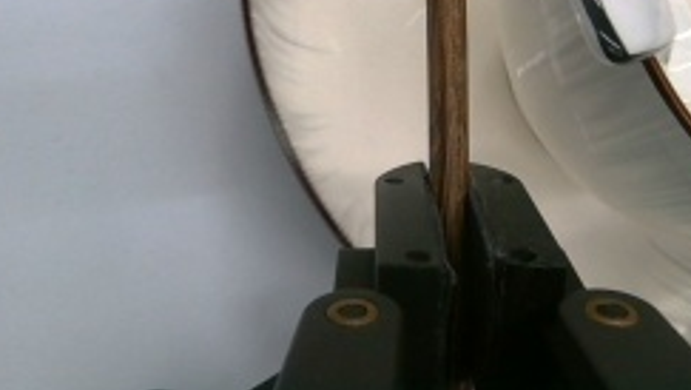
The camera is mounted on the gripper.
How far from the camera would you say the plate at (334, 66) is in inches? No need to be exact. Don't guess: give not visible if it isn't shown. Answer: That's 6 in.
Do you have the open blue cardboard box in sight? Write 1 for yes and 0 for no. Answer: 0
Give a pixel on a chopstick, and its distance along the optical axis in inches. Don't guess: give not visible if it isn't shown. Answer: (447, 24), 4 in
